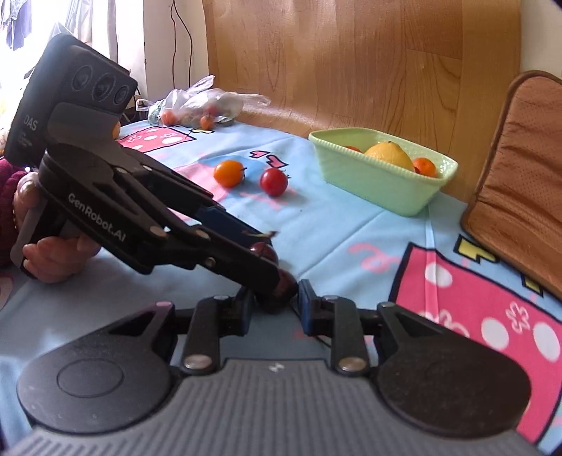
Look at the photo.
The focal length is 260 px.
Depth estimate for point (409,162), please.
Roughly 25.4 centimetres from the viewpoint.
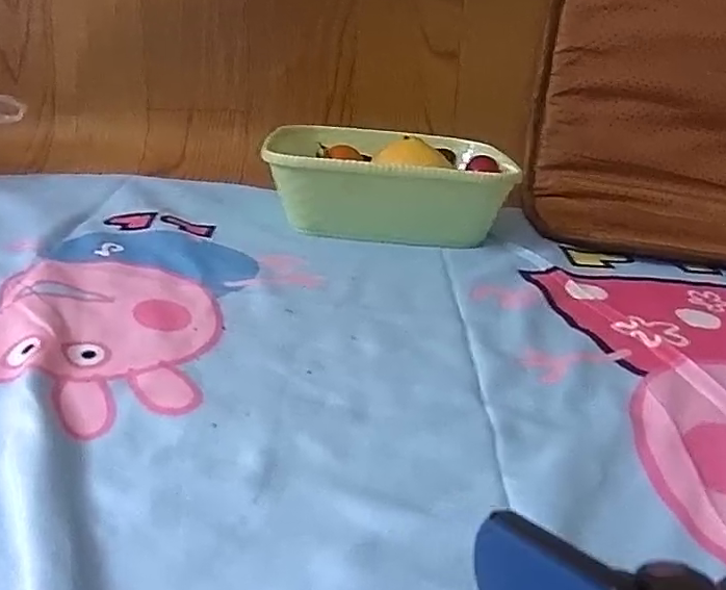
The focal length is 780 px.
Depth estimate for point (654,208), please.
Roughly 63.3 centimetres from the viewpoint.
